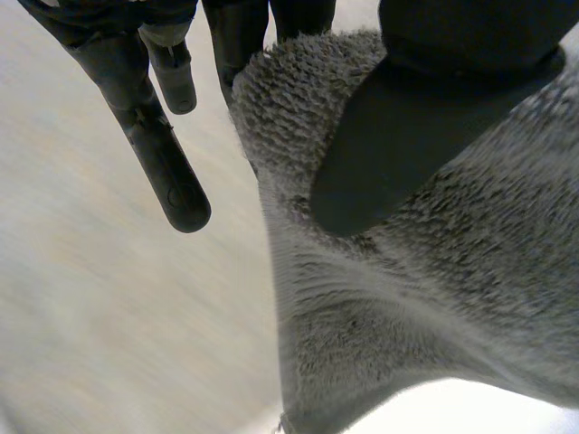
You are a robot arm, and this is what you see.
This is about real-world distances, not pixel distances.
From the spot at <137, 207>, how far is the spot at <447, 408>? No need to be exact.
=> about 19 inches
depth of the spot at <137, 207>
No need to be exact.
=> about 21 inches
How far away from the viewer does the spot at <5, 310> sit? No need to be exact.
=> about 20 inches
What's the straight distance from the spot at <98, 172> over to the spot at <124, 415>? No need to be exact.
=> about 15 inches
